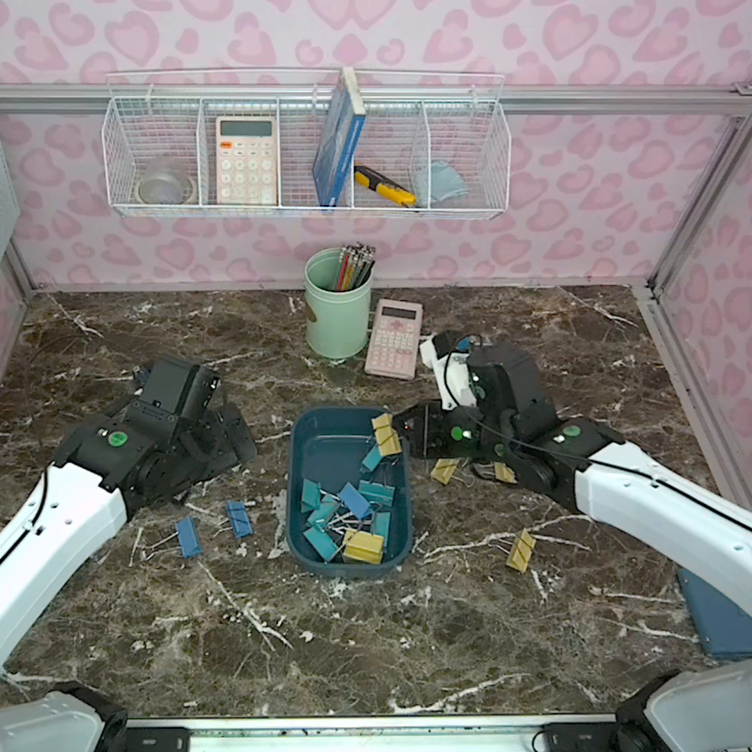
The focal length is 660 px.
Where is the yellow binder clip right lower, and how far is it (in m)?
(521, 552), 0.892 m
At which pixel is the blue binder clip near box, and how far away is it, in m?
(237, 511), 0.940 m
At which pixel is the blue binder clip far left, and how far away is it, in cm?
(189, 528), 92.1 cm
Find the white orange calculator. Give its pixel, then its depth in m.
(245, 146), 0.954 m
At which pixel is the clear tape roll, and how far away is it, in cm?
(153, 189), 98.7 cm
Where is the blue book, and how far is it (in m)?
(340, 139), 0.887 m
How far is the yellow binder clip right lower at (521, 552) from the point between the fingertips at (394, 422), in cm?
25.7
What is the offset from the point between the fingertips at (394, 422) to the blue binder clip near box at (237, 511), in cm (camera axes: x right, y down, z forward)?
-21.0, 13.8, 9.4
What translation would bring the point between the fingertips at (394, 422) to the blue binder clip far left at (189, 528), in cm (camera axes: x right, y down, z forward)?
-27.5, 15.7, 7.4
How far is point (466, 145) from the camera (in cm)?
101.0
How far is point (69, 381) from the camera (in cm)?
111.0
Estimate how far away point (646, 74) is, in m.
0.969
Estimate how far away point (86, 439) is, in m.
0.549
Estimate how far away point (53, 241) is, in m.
1.194
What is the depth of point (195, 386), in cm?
62.0
